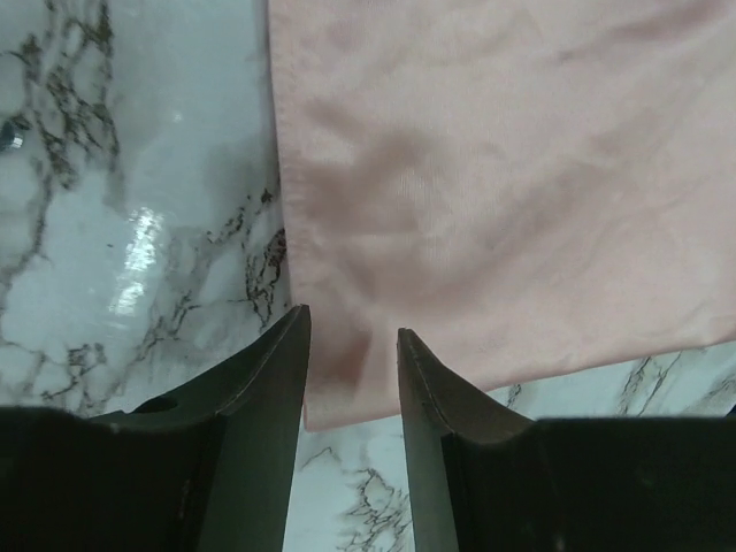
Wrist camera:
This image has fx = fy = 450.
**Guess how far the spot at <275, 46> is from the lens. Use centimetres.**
That's 13.2 cm.

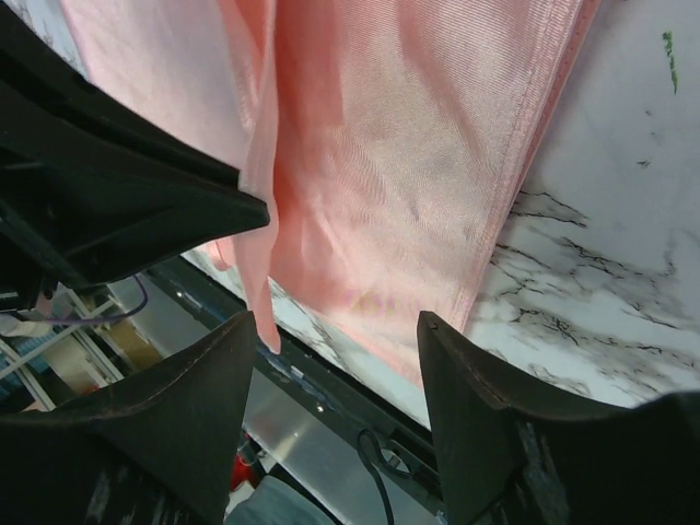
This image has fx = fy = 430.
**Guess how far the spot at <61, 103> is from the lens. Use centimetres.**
That's 13.9 cm.

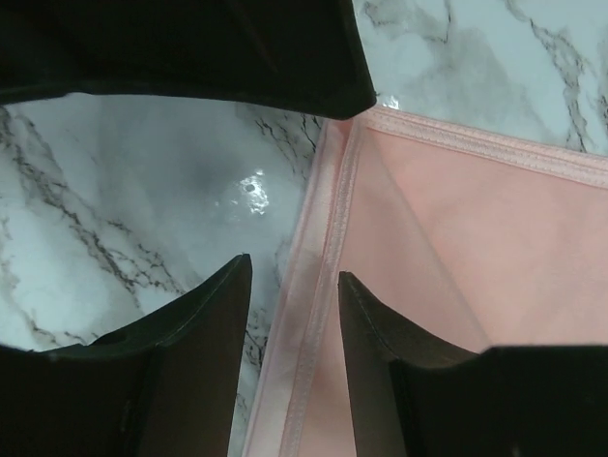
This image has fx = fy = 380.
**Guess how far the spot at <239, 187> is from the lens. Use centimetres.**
That's 17.6 cm.

